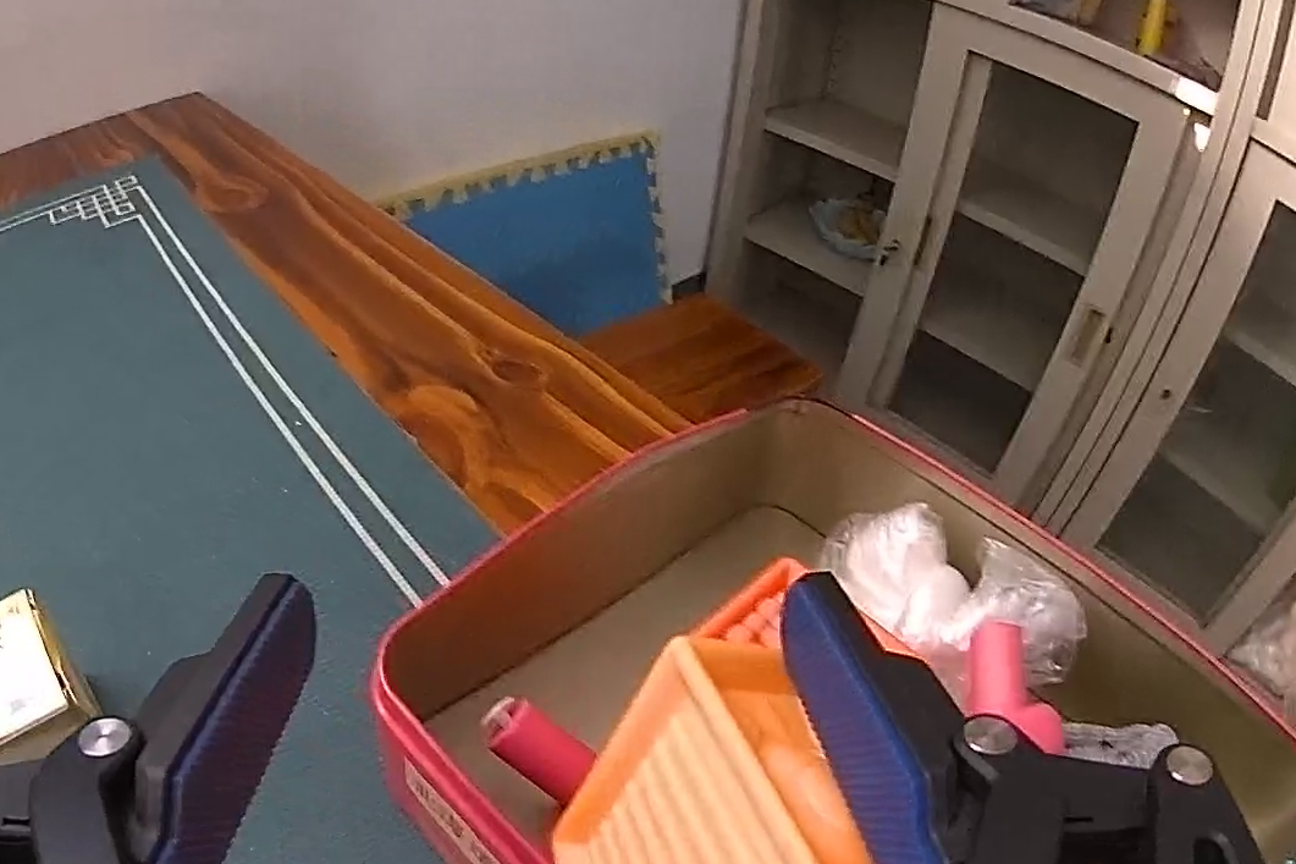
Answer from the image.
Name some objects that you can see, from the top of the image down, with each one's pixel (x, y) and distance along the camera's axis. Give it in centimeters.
blue foam mat: [577, 241]; 115.7 cm
clear plastic bag: [893, 566]; 20.4 cm
clear plastic bag: [1013, 585]; 17.7 cm
pink cylinder: [997, 680]; 15.4 cm
pink cylinder: [528, 741]; 15.7 cm

